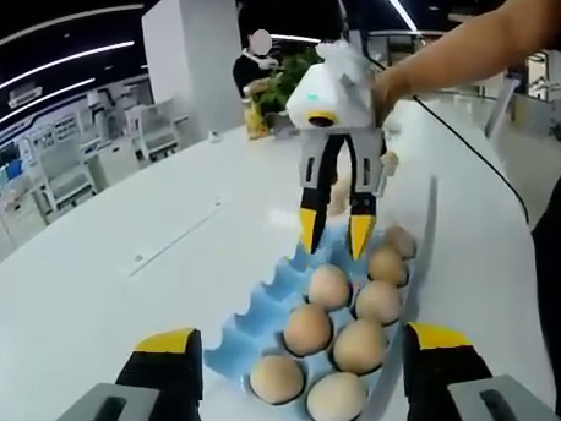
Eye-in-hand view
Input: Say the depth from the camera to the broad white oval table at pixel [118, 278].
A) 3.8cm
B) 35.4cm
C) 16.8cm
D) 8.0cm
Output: B
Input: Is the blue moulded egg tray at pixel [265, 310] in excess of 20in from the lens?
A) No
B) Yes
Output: A
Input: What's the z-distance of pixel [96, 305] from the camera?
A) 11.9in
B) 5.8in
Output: A
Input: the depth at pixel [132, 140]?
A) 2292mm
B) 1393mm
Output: A
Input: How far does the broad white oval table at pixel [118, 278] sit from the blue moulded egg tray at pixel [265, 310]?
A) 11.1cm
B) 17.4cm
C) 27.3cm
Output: C
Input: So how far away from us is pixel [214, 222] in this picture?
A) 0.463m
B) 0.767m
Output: A
